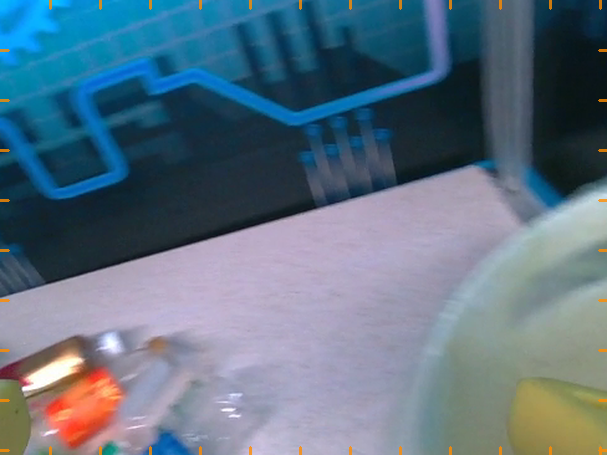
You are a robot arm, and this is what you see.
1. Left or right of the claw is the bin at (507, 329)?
right
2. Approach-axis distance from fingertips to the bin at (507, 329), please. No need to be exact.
10 cm
